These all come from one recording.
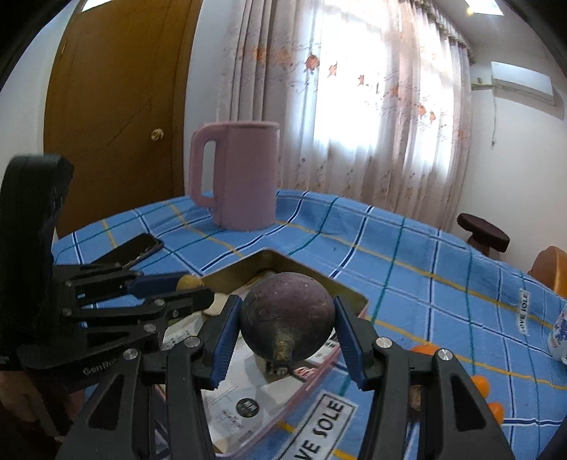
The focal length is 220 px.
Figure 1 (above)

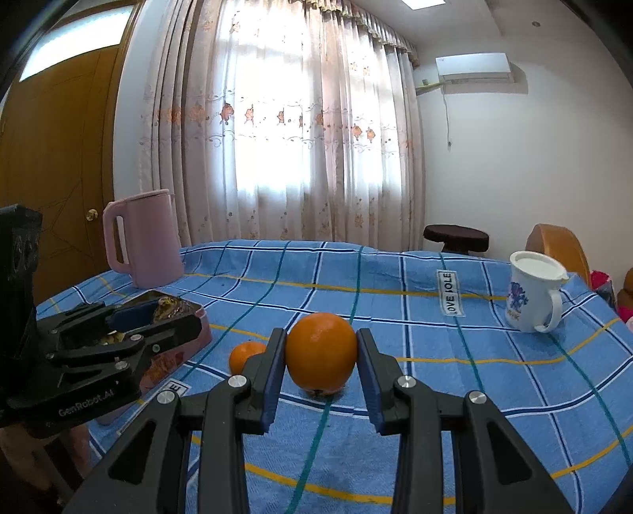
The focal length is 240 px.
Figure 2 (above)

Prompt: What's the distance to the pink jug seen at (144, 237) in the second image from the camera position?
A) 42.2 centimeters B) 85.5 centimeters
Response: A

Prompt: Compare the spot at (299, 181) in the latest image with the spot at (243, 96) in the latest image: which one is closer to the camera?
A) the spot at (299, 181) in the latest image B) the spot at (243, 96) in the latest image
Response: B

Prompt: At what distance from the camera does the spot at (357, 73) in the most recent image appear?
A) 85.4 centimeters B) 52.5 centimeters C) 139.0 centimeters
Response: C

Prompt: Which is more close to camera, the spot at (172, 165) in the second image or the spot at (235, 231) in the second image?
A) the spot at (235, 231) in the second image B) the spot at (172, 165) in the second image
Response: B

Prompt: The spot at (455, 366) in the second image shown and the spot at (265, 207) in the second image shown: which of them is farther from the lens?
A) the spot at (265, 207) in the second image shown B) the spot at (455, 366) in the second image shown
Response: A

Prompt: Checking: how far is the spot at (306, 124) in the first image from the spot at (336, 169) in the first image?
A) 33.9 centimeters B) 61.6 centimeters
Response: A

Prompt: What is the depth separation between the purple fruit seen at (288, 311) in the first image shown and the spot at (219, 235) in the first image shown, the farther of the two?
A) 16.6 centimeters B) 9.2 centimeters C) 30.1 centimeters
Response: C

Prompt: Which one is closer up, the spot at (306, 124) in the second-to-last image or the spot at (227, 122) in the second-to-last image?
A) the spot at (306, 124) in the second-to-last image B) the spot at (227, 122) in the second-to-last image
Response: B

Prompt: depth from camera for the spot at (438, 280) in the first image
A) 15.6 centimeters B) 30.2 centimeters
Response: B

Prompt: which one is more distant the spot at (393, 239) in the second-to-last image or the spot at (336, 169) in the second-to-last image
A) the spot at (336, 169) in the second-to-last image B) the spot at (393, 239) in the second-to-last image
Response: A

